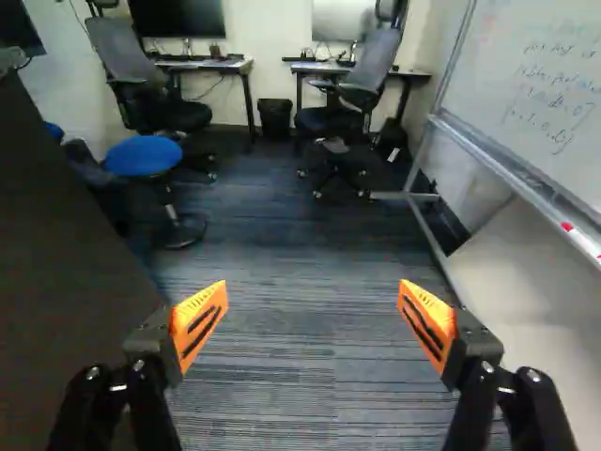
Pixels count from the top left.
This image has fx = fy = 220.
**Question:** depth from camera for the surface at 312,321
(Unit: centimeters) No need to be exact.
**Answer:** Close to 107 centimeters.

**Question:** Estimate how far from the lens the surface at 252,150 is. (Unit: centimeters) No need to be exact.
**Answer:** Maybe 241 centimeters.

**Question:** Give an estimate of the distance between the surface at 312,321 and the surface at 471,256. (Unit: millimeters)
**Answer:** About 883 millimeters, straight-line.

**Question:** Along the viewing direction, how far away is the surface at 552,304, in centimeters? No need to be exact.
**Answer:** Its depth is about 76 centimeters.

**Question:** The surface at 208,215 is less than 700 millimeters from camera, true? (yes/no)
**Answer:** no

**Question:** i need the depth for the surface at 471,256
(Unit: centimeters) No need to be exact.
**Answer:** 115 centimeters from the camera.

